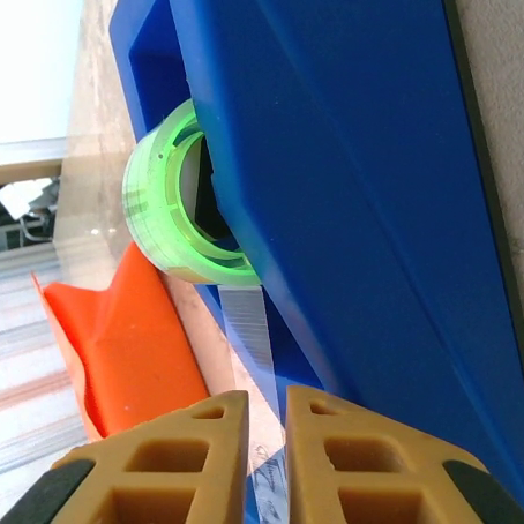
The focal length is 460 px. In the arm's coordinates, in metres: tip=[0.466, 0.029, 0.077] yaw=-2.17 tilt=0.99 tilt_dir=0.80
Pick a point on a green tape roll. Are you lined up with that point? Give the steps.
Green tape roll: pixel (165, 232)
Where the gripper would land if lowered straight down: (321, 385)
Error right in the image ≈ -0.017 m
Error up in the image ≈ 0.036 m
Image right, in the arm's axes = (cos(yaw), sin(yaw)) = (cos(-2.17), sin(-2.17)) = (-0.564, -0.826)
Image up, in the arm's axes = (-sin(yaw), cos(yaw)) = (0.826, -0.564)
Move = error right · image right + error up · image up = -0.017 · (-0.564, -0.826) + 0.036 · (0.826, -0.564) = (0.039, -0.006) m
Goal = tip + move = (0.466, 0.029) + (0.039, -0.006) = (0.505, 0.023) m
Distance to move = √(0.039² + (-0.006)²) = 0.039 m
Lined up (within 0.02 m)? 0.039 ≥ 0.02, so no
